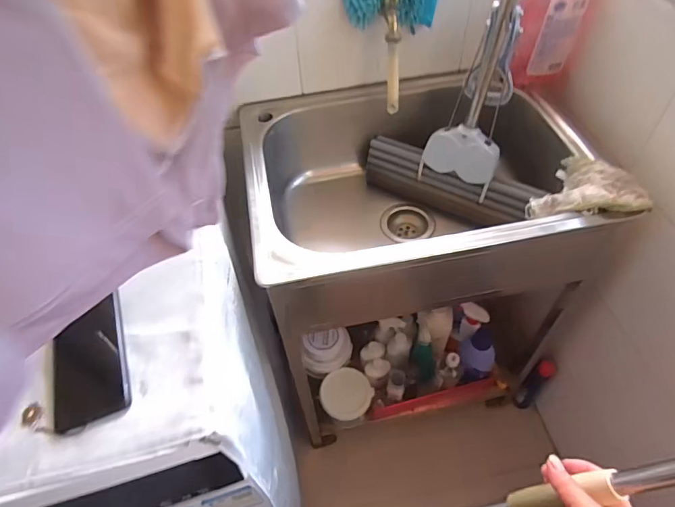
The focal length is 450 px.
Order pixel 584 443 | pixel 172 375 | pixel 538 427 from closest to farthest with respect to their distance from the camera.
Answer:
pixel 172 375 → pixel 584 443 → pixel 538 427

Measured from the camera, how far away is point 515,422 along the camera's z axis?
1.24 metres

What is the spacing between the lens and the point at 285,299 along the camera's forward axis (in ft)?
3.27

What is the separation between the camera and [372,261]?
682mm

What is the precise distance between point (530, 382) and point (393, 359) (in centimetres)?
33.9

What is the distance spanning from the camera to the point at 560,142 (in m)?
0.79

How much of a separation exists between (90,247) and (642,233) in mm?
839

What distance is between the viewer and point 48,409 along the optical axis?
0.46 m

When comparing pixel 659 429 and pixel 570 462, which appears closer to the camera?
pixel 570 462

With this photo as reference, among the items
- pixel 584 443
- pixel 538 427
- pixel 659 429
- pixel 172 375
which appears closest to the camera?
pixel 172 375

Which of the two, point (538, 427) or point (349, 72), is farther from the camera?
point (538, 427)

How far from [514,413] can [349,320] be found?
1.865 feet

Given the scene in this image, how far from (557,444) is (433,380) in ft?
1.15

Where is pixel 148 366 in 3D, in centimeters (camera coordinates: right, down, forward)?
(-20.6, 12.3, 49.3)

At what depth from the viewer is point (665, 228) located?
71.4 cm

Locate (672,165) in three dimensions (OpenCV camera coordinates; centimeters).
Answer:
(50.9, -13.4, 68.5)

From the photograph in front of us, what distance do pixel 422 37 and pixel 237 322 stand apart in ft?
2.09

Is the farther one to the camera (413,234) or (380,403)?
(380,403)

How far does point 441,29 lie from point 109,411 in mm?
823

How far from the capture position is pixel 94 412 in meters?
0.45

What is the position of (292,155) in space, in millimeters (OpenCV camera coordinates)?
(-89, -193, 892)

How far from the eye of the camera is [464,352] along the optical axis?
111.9 centimetres

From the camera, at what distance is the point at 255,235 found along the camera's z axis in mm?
664
